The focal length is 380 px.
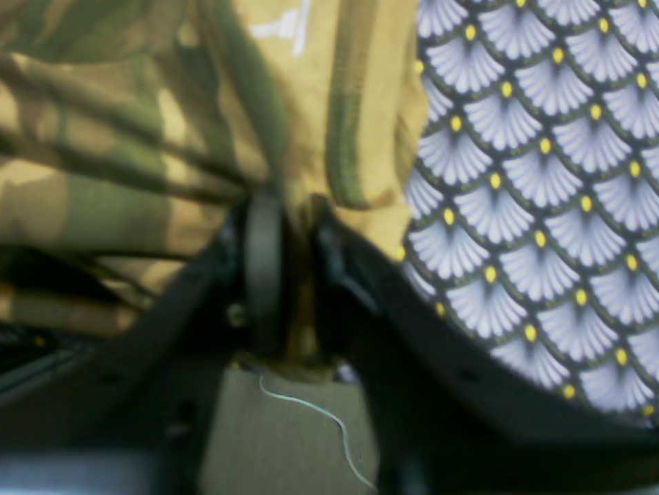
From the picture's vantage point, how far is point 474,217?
164mm

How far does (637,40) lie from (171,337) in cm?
22.9

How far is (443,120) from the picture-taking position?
0.539 feet

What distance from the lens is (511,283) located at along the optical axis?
0.17 meters

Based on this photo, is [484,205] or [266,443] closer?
[484,205]

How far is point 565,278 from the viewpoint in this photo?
16.9cm

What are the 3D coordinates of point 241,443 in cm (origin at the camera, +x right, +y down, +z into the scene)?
(-20.0, 44.3, 83.6)

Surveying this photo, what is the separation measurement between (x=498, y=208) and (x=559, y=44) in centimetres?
7.9

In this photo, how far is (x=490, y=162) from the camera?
0.546 feet

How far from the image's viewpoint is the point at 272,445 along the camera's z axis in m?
0.85

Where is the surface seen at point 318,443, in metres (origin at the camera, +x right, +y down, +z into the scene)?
(-0.026, 0.448, 0.862)

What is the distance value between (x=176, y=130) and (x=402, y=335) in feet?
0.33

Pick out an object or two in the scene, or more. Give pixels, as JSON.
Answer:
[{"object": "loose white thread", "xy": [342, 428]}]

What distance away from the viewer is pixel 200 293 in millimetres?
77

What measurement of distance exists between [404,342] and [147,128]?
0.11m

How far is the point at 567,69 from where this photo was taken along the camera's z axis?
17.4 cm

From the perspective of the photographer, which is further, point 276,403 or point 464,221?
point 276,403
